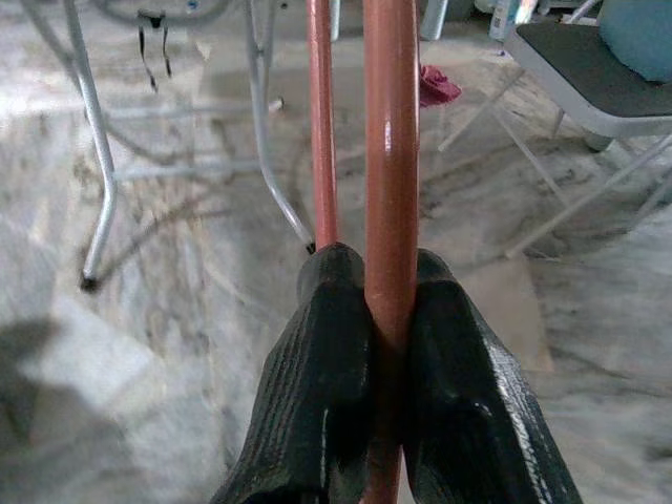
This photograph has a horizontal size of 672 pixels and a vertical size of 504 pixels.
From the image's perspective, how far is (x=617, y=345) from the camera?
1.001m

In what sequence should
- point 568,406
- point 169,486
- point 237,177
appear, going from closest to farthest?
point 169,486, point 568,406, point 237,177

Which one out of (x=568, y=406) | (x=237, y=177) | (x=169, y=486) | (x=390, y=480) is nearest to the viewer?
(x=390, y=480)

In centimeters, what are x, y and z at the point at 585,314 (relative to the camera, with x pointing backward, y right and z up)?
(-104.1, 60.8, -16.3)

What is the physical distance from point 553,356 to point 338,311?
1.050 metres

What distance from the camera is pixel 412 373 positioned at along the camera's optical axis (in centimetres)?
6.4

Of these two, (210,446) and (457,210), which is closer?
(210,446)

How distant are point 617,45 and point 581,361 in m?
0.704

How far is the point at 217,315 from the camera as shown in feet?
3.031

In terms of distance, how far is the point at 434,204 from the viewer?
119.2 cm

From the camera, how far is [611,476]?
32.85 inches

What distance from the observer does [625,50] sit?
3.053 ft

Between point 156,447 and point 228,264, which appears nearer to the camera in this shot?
point 156,447

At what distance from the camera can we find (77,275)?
0.942m

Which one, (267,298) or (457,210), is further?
(457,210)

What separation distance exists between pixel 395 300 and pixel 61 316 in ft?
3.319

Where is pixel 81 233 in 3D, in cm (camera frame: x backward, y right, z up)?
(-100.6, -59.3, 3.2)

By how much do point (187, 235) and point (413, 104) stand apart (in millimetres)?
1033

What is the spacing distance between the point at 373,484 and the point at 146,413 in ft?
2.812

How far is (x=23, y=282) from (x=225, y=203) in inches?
18.33

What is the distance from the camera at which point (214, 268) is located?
0.988 m

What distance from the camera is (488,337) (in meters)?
0.062

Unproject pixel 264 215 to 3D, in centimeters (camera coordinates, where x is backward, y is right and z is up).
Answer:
(-109.3, -18.0, 8.0)
